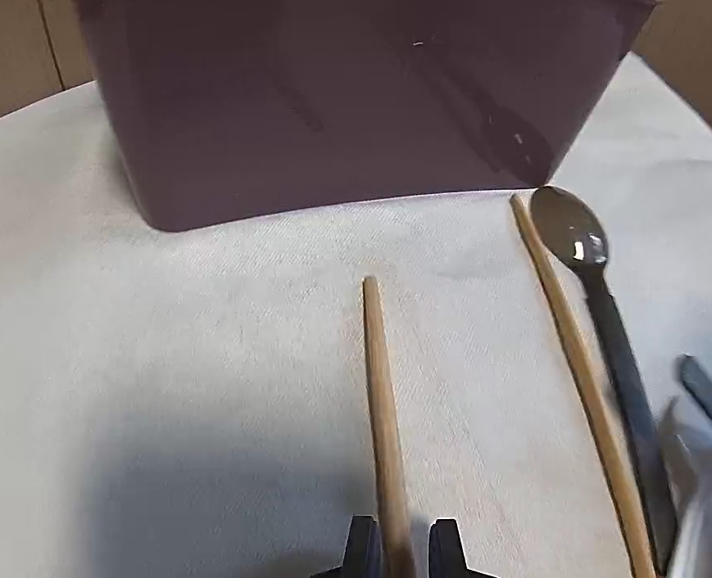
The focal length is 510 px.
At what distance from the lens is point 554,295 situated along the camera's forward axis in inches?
6.96

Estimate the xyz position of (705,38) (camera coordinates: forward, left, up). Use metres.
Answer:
(0.357, -0.319, 0.267)

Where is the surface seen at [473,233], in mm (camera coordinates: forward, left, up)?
(191, -45, 22)

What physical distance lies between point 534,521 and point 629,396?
0.060 meters

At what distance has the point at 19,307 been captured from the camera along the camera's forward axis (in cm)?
16.1

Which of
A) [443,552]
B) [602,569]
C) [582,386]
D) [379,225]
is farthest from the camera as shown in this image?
[379,225]

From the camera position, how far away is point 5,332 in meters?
0.155

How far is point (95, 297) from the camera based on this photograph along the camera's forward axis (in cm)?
16.4

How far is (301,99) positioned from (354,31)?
0.028m

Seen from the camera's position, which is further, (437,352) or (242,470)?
(437,352)

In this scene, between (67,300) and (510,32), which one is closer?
(510,32)

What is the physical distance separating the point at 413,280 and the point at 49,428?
133mm

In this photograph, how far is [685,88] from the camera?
415 millimetres

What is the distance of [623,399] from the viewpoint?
0.154 m

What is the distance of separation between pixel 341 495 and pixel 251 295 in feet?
0.240

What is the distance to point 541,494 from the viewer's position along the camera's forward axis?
0.135 metres

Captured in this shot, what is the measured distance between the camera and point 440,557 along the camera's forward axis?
0.093 meters

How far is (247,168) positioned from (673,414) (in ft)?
0.570

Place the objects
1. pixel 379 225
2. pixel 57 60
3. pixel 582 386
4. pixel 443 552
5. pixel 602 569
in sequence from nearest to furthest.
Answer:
pixel 443 552, pixel 602 569, pixel 582 386, pixel 379 225, pixel 57 60

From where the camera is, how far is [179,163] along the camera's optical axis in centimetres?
15.6

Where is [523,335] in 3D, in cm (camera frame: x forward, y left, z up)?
(16.7, -5.8, -1.5)

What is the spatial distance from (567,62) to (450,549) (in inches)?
6.24
